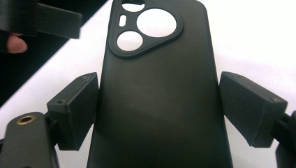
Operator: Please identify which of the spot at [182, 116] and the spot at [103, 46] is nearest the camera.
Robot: Of the spot at [182, 116] and the spot at [103, 46], the camera is closer to the spot at [182, 116].
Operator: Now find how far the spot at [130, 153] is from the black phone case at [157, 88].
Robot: The black phone case at [157, 88] and the spot at [130, 153] sit about 3.7 centimetres from each other.
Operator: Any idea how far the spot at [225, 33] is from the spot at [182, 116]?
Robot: The spot at [182, 116] lies at a distance from the spot at [225, 33] of about 20.2 centimetres.
